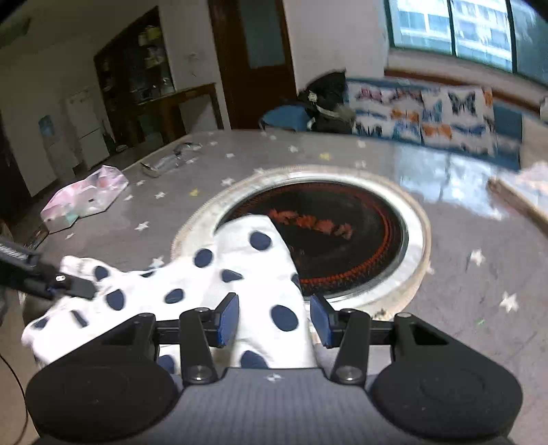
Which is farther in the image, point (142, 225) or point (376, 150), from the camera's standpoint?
point (376, 150)

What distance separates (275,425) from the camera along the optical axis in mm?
41

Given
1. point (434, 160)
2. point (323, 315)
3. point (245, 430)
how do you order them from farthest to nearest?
point (434, 160), point (323, 315), point (245, 430)

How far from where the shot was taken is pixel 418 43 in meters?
1.677

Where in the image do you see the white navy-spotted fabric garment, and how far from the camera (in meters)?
[239,273], 0.217 meters

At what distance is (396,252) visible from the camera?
0.253 metres

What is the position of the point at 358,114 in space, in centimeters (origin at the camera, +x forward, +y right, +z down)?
(158.7, 59.6, -87.2)

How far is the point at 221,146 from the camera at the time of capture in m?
0.614

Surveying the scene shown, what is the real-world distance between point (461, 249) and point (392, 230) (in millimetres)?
90

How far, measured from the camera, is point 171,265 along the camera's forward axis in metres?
0.254

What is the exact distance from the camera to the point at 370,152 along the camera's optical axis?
0.472 metres

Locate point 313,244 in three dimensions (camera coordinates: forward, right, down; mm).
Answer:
(285, 44, 8)

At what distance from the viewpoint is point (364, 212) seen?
31.9cm

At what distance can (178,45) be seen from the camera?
227.7cm

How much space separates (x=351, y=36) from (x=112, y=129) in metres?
4.505

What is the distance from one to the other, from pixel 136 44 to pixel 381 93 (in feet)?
11.784

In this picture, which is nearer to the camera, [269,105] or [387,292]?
[387,292]

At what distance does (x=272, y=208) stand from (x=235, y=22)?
2.873m
